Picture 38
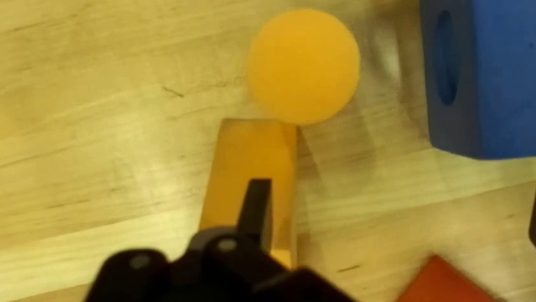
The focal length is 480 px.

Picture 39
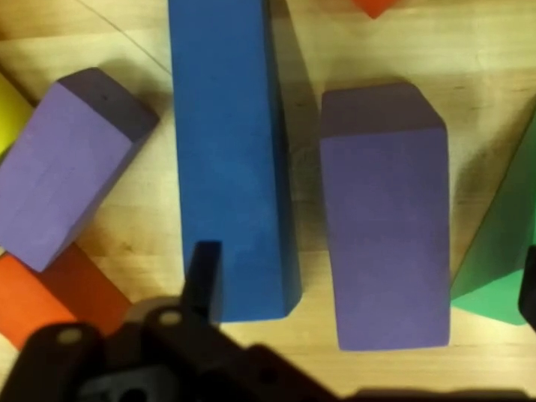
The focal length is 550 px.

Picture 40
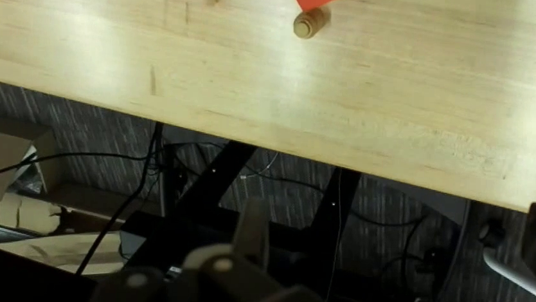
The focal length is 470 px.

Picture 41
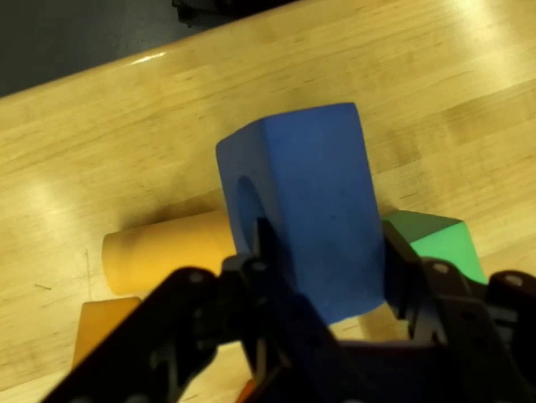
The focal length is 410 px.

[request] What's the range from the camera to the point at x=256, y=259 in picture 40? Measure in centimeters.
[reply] approx. 12.3 centimeters
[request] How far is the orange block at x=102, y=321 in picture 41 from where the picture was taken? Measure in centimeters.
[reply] approx. 25.1 centimeters
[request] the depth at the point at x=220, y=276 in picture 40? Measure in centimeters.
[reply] approx. 10.8 centimeters
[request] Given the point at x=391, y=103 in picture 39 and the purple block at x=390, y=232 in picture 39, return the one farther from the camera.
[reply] the point at x=391, y=103 in picture 39
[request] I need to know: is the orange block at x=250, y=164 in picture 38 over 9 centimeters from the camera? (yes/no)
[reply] yes
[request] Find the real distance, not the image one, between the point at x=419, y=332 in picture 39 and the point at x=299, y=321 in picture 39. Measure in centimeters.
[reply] approx. 10.4 centimeters
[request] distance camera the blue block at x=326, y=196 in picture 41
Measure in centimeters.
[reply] approx. 14.2 centimeters
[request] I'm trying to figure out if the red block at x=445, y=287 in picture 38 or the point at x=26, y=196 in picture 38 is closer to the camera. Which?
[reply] the red block at x=445, y=287 in picture 38
